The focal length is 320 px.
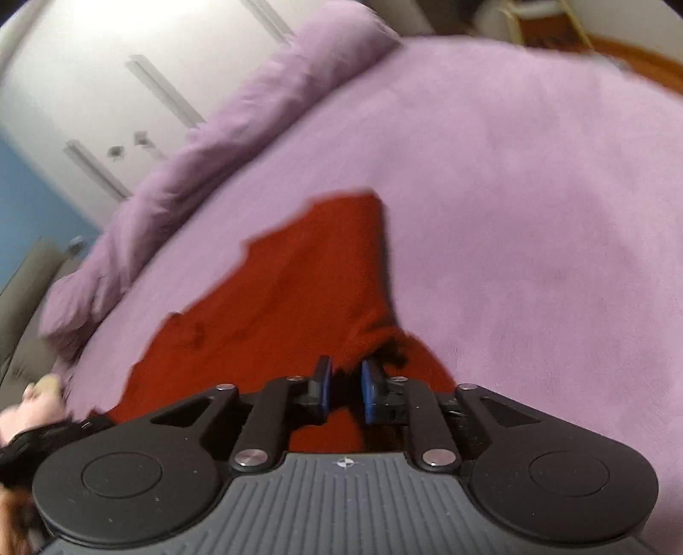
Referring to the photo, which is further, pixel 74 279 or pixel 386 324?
pixel 74 279

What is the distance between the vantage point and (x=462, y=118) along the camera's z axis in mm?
265

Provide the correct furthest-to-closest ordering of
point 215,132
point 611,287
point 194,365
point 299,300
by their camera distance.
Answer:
point 215,132 → point 194,365 → point 299,300 → point 611,287

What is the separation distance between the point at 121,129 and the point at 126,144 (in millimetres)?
122

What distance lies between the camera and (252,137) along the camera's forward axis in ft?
2.126

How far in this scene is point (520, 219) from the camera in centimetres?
16.7

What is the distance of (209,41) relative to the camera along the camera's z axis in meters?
1.350

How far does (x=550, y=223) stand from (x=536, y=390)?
0.097 m

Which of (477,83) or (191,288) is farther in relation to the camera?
(191,288)

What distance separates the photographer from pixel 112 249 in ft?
2.600

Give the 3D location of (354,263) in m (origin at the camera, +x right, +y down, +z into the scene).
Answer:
(0.005, -0.018, 0.216)

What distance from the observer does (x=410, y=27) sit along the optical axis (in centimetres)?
227.6

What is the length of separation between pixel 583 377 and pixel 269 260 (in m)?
0.277

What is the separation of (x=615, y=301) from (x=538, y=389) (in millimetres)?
56

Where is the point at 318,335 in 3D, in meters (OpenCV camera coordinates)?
(-0.018, 0.029, 0.198)

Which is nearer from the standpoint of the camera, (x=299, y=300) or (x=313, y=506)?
(x=313, y=506)

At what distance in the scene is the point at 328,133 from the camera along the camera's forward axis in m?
0.459

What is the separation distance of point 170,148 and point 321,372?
225.8cm

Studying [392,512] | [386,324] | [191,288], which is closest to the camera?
[392,512]

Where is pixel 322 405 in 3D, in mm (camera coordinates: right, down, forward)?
(-7, 35, 91)

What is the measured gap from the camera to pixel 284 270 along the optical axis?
272mm

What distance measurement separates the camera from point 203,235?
0.562 metres

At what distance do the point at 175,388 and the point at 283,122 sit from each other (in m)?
0.607
